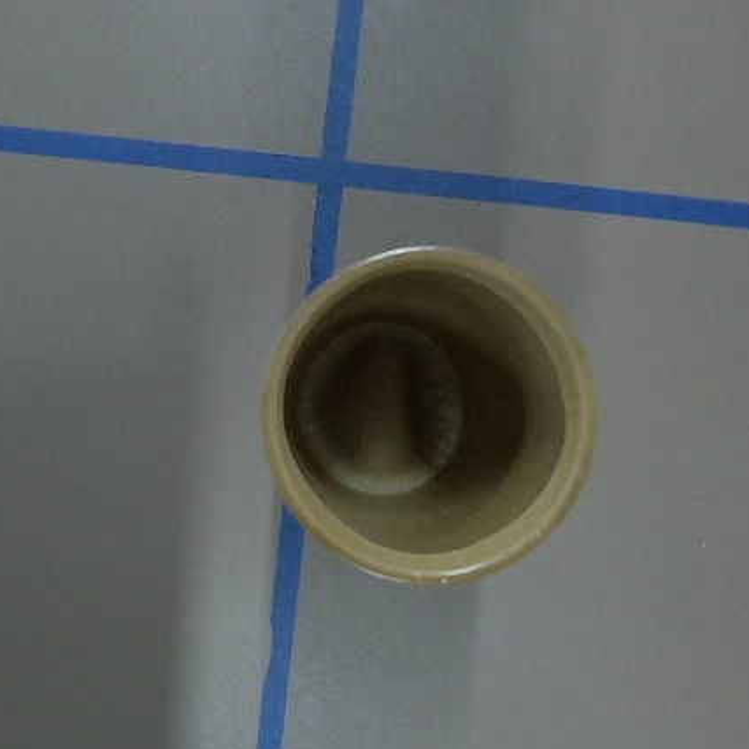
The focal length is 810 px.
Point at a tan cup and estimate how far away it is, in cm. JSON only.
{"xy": [432, 413], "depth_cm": 31.8}
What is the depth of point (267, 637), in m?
0.329
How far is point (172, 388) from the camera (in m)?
0.326
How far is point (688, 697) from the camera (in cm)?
33.0
